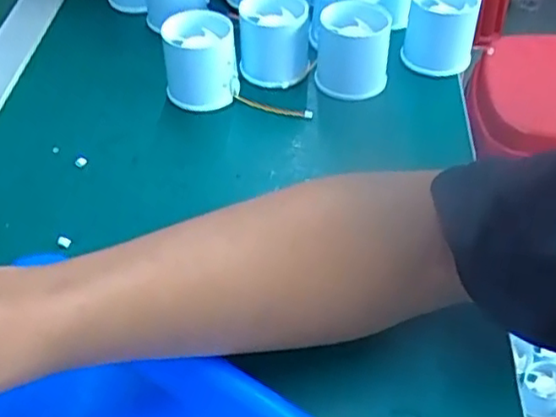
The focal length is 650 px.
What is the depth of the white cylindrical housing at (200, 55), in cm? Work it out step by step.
Opposite edges: (200, 9), (200, 112)
Real size: about 7.8 cm
Apparent size = 112 - 9 = 103 px
Distance = focal length * real size / apparent size = 650 * 7.8 / 103 = 49.2 cm
